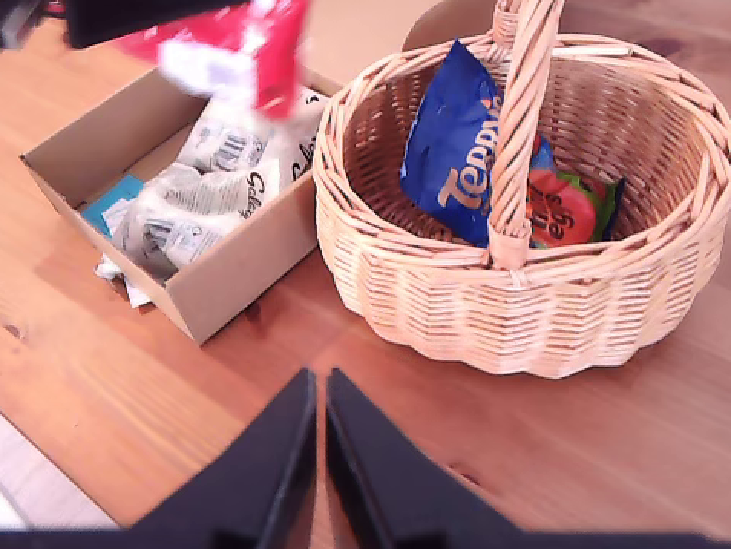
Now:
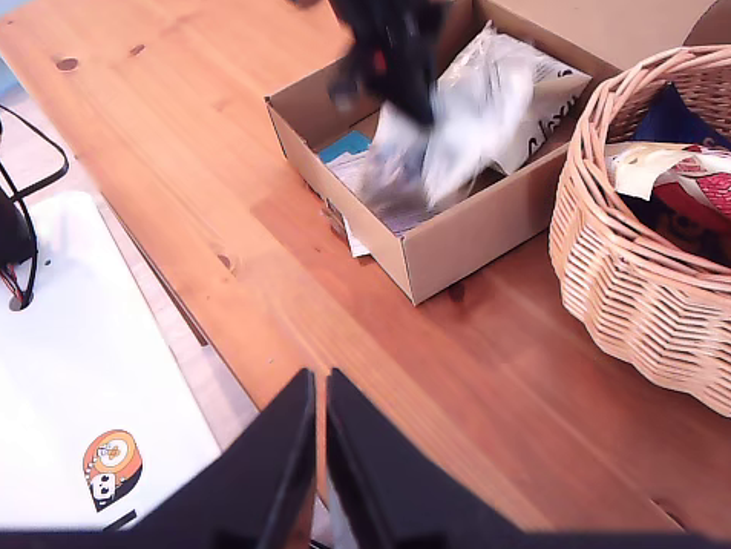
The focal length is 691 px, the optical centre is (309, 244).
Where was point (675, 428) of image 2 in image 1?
[457, 395]
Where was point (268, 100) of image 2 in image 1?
[24, 159]
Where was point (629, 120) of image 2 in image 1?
[367, 126]
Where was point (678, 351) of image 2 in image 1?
[438, 326]
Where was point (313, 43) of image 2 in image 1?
[77, 88]
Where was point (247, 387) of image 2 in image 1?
[54, 458]
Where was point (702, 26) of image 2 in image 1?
[415, 33]
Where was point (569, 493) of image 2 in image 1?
hidden
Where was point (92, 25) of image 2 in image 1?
out of view
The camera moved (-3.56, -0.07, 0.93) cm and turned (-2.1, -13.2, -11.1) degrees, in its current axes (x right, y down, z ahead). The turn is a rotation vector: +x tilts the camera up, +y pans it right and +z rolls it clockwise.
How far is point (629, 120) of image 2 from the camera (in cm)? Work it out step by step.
Same point in image 1: (367, 126)
Lens distortion: small
Corrected for the turn = (367, 126) rotated by (2.1, 13.2, 11.1) degrees = (560, 123)
Shift in x = 560 - 629 = -69 px
Pixels from centre = 560 - 309 = 251 px
Depth = (focal length * move right - pixels from centre * move ahead) / shift = (691 * (-3.56) - 251 * 0.93) / (-69) = (-2459.96 - 233.43) / (-69) = -2693.39 / (-69) = 39.0 cm
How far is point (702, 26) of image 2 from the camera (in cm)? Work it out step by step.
Same point in image 1: (415, 33)
Lens distortion: small
Corrected for the turn = (415, 33) rotated by (2.1, 13.2, 11.1) degrees = (635, 31)
Shift in x = 635 - 702 = -67 px
Pixels from centre = 635 - 309 = 326 px
Depth = (focal length * move right - pixels from centre * move ahead) / shift = (691 * (-3.56) - 326 * 0.93) / (-67) = (-2459.96 - 303.18) / (-67) = -2763.14 / (-67) = 41.2 cm
